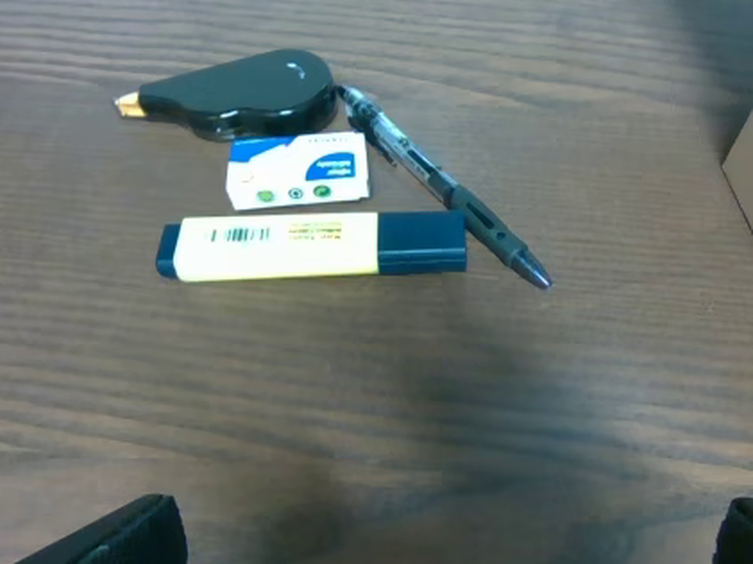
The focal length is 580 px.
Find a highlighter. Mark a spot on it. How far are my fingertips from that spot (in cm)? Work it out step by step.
Where the fingertips would meet: at (440, 529), depth: about 9.5 cm
Highlighter: at (260, 247), depth: about 21.5 cm
Ahead = object depth - fingertip depth = 21.5 - 9.5 = 12.0 cm
Right of the fingertips: about -6.8 cm
Down from the fingertips: about -6.2 cm
Total distance = sqrt(ahead^2 + right^2 + down^2) = sqrt(12.0^2 + (-6.8)^2 + (-6.2)^2) = 15.1 cm
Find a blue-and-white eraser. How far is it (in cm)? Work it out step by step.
Location: (288, 170)
Opposite edges: (228, 175), (366, 166)
Apparent size = sqrt((366 - 228)^2 + (175 - 166)^2) = 138 px
Physical size: about 5.5 cm
Depth = focal length * physical size / apparent size = 580 * 5.5 / 138 = 23.1 cm
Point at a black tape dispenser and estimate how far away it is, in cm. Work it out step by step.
Location: (260, 95)
Opposite edges: (119, 107), (332, 88)
Apparent size = sqrt((332 - 119)^2 + (107 - 88)^2) = 214 px
Physical size: about 9.9 cm
Depth = focal length * physical size / apparent size = 580 * 9.9 / 214 = 26.8 cm
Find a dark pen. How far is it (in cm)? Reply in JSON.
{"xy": [367, 119], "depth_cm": 26.0}
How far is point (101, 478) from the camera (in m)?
0.184
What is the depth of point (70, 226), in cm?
23.6
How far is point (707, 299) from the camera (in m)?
0.226
